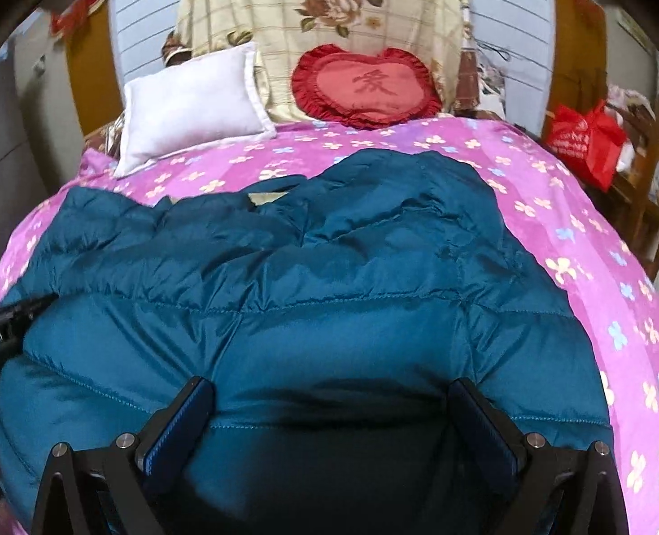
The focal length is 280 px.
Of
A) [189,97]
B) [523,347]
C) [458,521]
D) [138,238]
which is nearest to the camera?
[458,521]

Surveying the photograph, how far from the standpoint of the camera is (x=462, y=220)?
15.2cm

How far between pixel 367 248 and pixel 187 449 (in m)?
0.113

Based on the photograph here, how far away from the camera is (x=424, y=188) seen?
0.521 ft

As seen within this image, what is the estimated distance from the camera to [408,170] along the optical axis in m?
0.169

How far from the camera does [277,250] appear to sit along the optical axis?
0.137 meters

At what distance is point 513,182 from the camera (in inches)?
16.04

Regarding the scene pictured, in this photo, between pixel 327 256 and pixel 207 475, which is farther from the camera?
pixel 327 256

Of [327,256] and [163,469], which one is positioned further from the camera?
[327,256]

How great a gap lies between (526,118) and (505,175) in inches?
30.01

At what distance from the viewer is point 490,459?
0.059 meters

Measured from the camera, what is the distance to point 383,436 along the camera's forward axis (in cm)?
8.8

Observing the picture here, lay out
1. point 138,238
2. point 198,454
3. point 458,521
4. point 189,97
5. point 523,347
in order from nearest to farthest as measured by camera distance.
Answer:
point 458,521
point 198,454
point 523,347
point 138,238
point 189,97

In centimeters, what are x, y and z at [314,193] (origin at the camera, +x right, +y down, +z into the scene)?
(-1.0, -5.1, 18.6)

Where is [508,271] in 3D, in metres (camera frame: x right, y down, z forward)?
(0.099, 0.000, 0.130)

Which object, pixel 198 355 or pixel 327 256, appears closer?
pixel 198 355

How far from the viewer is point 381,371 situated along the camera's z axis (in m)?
0.100

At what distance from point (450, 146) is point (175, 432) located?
65.0 cm

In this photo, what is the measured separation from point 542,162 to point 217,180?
2.127 ft

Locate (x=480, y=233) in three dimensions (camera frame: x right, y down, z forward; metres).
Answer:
(0.091, -0.023, 0.151)

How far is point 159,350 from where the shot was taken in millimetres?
105

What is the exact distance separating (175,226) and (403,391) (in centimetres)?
16.7

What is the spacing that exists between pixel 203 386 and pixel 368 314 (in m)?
0.073
